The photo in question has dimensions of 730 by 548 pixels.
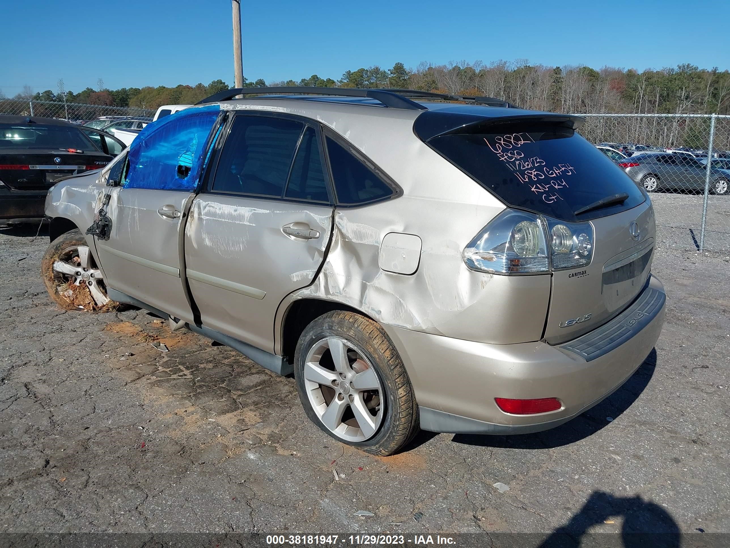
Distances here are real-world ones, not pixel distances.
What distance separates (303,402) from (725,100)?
4626 centimetres

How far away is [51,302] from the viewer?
5281 mm

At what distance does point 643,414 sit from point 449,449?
1279 mm

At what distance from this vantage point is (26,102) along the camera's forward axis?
1877 cm

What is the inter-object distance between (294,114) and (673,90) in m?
64.9

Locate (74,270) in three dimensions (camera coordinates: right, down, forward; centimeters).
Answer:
(-251, -3, 497)

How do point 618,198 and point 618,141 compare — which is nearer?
point 618,198

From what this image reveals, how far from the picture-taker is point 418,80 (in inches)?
1956

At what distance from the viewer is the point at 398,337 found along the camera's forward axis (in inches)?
101

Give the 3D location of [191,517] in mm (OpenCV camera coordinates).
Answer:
(-746, 1046, 2475)

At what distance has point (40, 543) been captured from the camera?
7.56 ft

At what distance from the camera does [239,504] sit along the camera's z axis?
101 inches

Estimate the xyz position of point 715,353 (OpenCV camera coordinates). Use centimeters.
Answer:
(263, 60, 433)

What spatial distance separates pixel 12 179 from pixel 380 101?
6189 mm

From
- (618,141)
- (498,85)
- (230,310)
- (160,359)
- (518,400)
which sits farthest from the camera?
(498,85)

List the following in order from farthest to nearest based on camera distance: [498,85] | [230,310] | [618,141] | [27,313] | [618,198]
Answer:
[498,85] → [618,141] → [27,313] → [230,310] → [618,198]

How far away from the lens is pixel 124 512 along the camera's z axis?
2500 millimetres

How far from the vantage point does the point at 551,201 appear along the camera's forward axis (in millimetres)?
2500

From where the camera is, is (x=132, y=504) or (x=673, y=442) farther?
(x=673, y=442)

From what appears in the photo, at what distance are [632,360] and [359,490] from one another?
1464mm

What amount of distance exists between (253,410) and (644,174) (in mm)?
17107

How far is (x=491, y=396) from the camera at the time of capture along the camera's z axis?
94.4 inches

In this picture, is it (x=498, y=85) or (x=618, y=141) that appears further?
(x=498, y=85)
